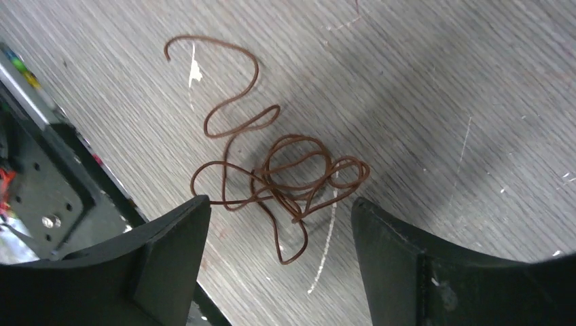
What's the depth to the point at (564, 187)? (Unit: centimetres)
Answer:
Approximately 12.1 centimeters.
So is the point at (244, 17) further from the camera than 9.4 centimeters, would you say?
Answer:
Yes.
how far away is the point at (175, 178) from the camera in this shot
(Unit: centimetres)
Answer:
Approximately 18.8 centimeters.
Tell me the distance from the viewpoint to the point at (560, 39). (Unit: centimetres)
Answer:
Approximately 11.3 centimeters.
